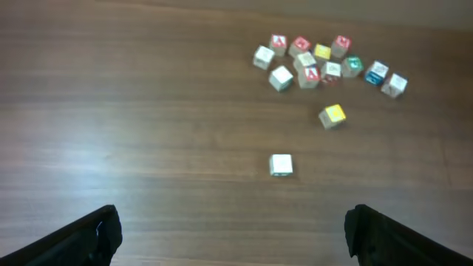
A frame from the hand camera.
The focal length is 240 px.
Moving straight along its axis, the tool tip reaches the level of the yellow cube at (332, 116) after 34 cm.
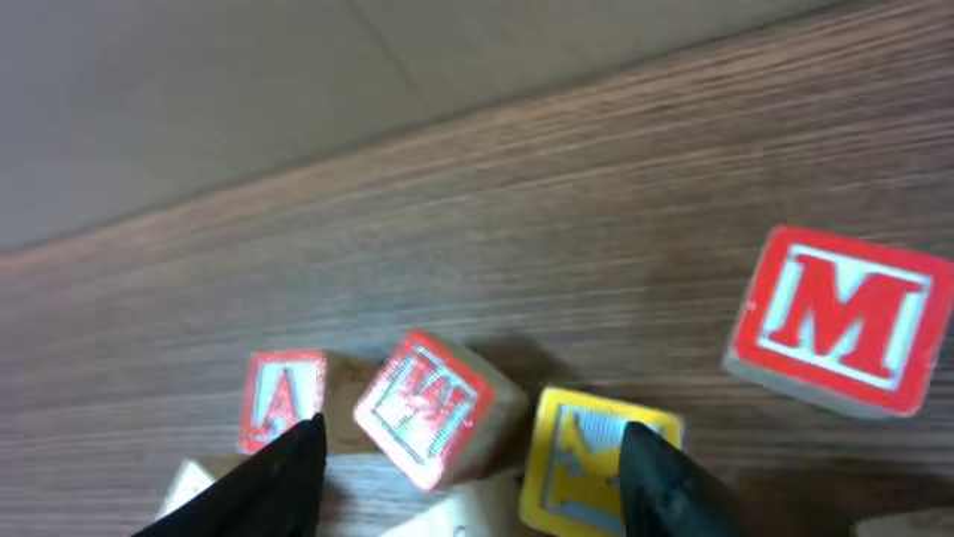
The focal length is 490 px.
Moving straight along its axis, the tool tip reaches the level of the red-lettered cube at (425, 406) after 3 cm.
